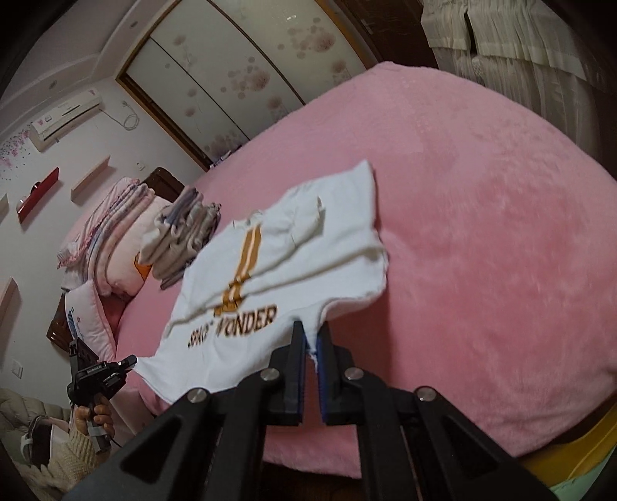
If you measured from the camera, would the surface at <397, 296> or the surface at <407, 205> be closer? surface at <397, 296>
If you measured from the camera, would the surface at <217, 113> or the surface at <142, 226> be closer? surface at <142, 226>
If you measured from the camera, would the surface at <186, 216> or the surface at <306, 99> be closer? surface at <186, 216>
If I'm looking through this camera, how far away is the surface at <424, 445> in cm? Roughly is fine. 5
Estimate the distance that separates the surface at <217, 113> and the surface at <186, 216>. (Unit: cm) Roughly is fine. 202
